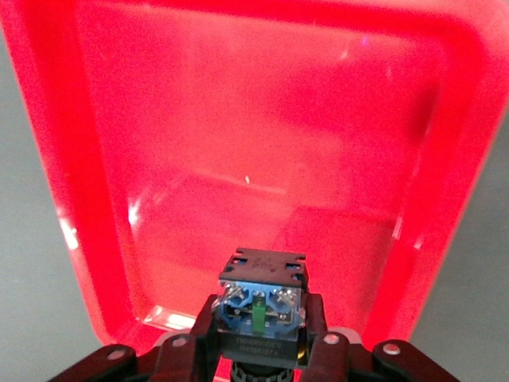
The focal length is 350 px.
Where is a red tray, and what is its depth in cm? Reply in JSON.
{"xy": [314, 118], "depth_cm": 20.5}
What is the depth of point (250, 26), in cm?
18.7
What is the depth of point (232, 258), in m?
0.147
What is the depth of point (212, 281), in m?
0.293
